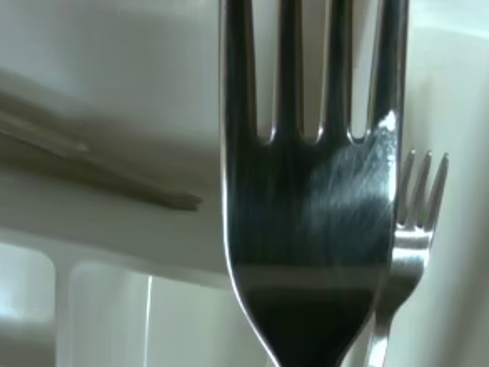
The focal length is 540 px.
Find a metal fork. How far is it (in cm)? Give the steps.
Location: (309, 189)
Edges: (227, 261), (389, 261)
Size in the image = 389 - 227 = 162 px
Actual size: about 2.7 cm
Distance = focal length * actual size / size in the image = 540 * 2.7 / 162 = 9.0 cm
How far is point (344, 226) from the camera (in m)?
0.088
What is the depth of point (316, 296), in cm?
9.0
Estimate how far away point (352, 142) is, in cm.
8.6
